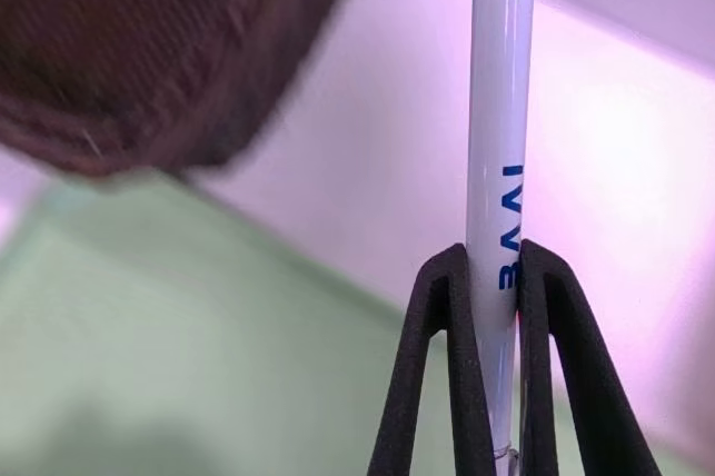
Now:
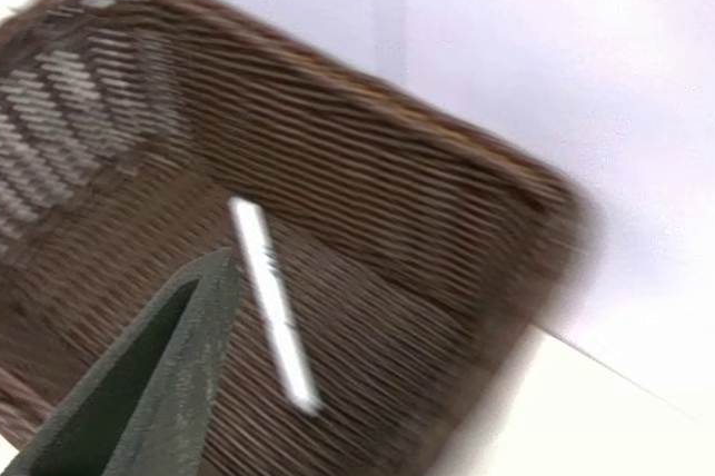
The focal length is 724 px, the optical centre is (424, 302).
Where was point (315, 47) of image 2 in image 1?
out of view
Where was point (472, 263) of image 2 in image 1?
out of view
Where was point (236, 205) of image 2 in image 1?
out of view
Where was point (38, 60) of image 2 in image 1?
out of view
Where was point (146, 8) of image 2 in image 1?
out of view
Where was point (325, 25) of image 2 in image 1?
out of view
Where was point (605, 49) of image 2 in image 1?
out of view
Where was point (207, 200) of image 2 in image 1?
out of view
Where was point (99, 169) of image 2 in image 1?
out of view
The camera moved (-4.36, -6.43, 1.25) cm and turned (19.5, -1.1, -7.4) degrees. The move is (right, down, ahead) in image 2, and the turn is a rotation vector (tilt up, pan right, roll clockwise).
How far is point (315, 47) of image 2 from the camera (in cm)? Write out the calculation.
In image 1: out of view, so can't triangulate
Depth: about 33.3 cm
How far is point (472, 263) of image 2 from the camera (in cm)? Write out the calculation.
In image 1: out of view, so can't triangulate
Depth: about 33.5 cm
